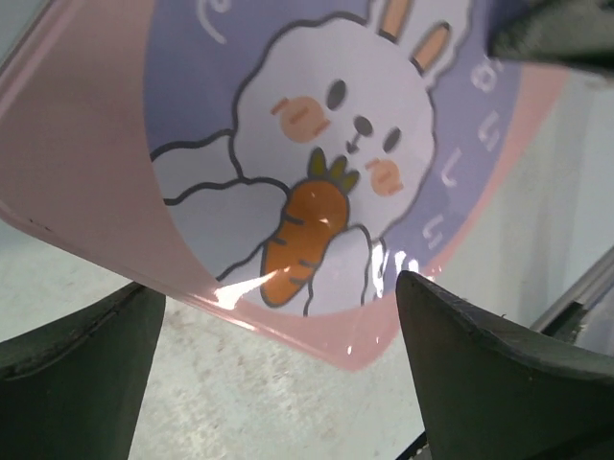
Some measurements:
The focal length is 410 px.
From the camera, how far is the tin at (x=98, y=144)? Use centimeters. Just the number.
9.8
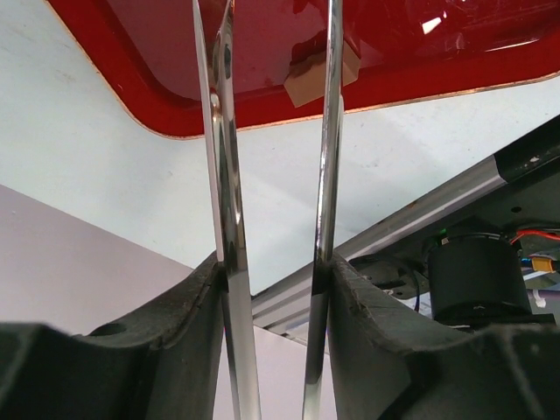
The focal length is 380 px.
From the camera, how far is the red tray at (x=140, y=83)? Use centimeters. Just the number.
22.6
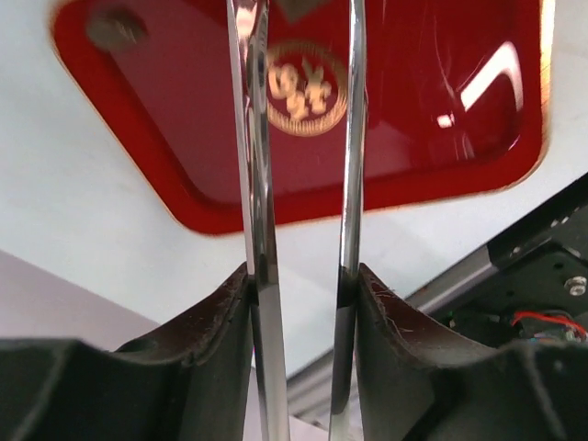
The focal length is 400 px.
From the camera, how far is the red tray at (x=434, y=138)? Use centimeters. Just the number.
22.7
